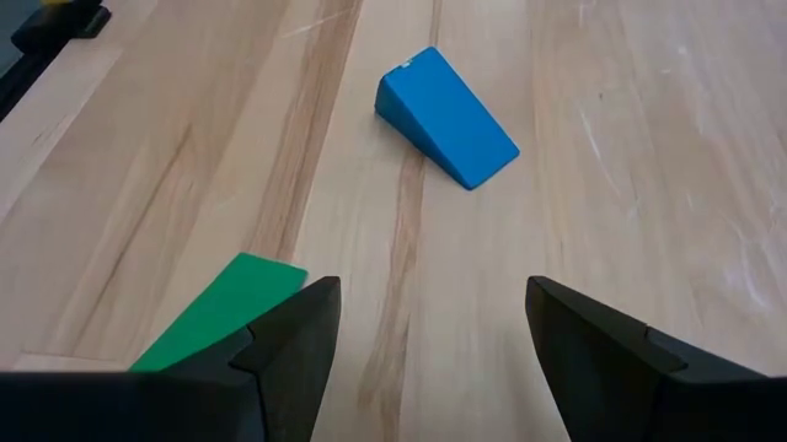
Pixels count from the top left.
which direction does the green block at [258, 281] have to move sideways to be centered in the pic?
right
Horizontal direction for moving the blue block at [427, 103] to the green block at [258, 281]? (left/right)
left
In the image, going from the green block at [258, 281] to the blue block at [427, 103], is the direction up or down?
up
